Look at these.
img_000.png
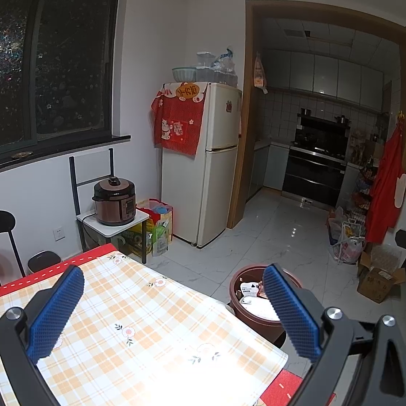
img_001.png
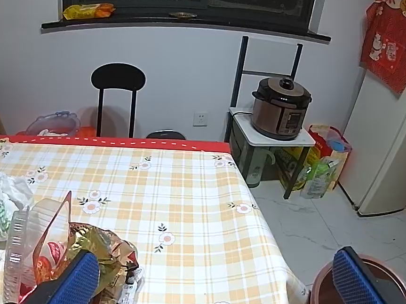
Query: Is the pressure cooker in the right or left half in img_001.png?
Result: right
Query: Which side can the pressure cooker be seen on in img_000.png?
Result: left
